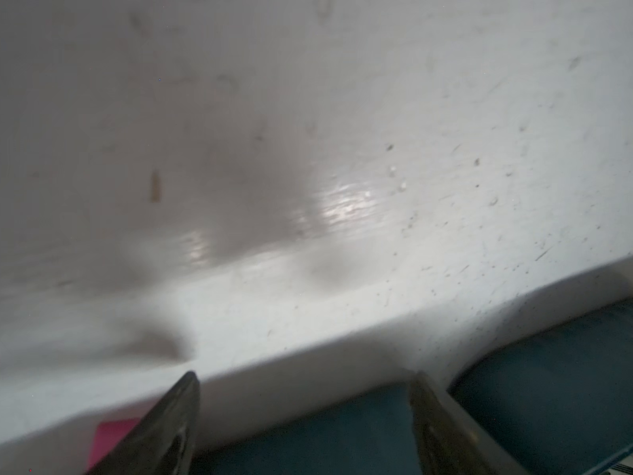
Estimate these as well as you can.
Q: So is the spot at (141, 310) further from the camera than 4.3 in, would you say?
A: No
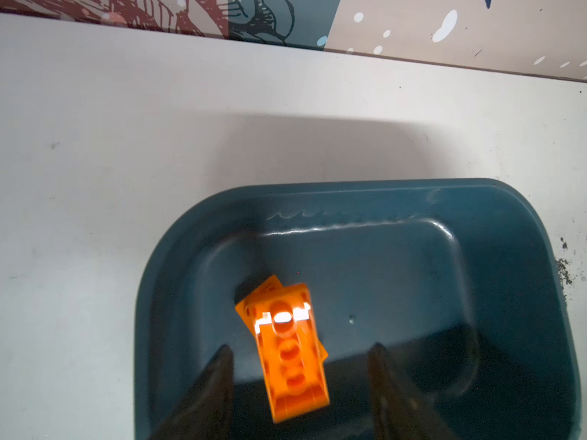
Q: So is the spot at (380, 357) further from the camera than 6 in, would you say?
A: No
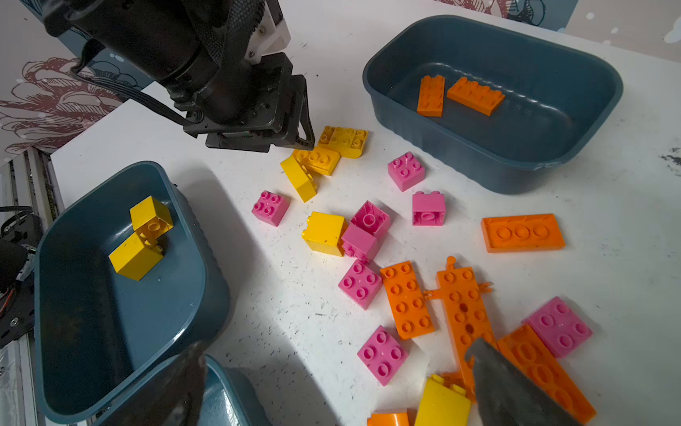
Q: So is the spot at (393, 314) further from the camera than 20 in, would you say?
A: No
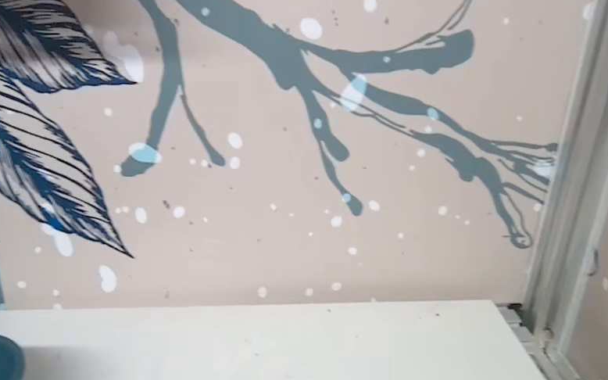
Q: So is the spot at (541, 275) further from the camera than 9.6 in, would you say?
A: Yes
